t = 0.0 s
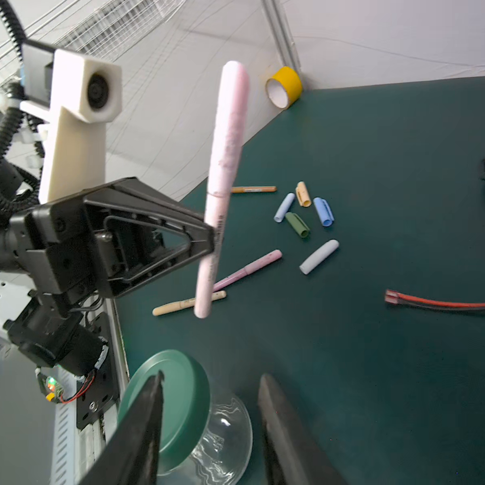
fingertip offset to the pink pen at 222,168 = 0.3in to the right, 2.1in up, 3.0in forward
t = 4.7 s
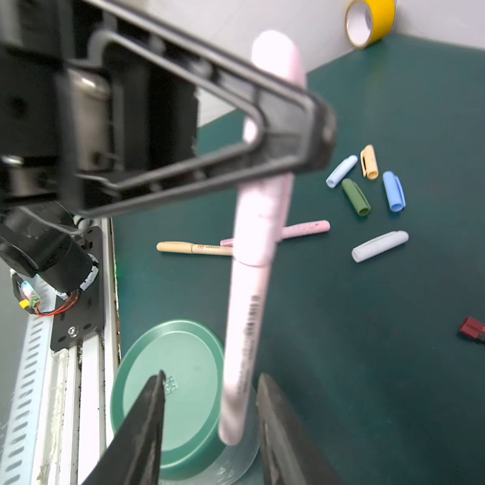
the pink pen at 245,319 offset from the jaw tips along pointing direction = 0.3in
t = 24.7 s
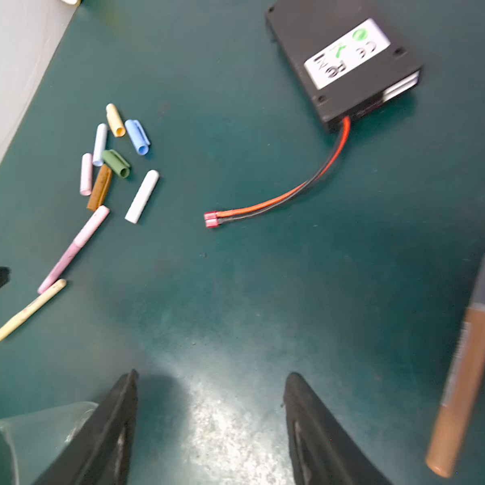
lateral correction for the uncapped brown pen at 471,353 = 5.3in to the right
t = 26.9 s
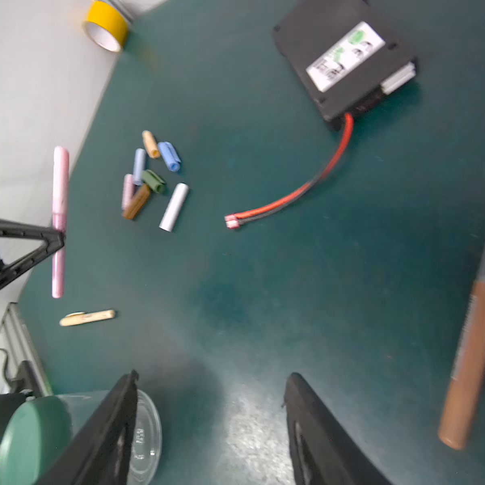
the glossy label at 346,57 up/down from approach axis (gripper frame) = 4.2in up
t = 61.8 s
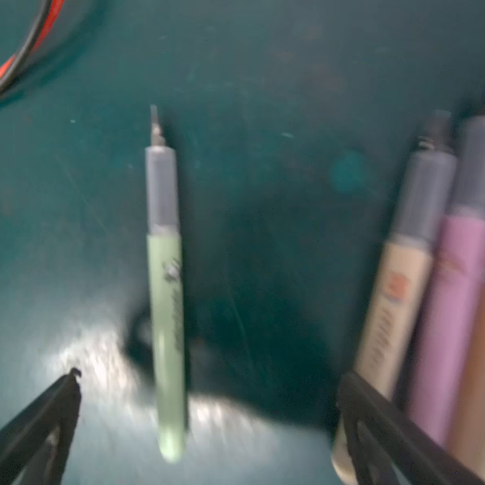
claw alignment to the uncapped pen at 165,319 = 0.6in to the left, 0.5in up
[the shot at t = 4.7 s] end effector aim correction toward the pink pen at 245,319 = 0.5in to the right, 0.8in up
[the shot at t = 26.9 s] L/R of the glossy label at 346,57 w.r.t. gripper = right
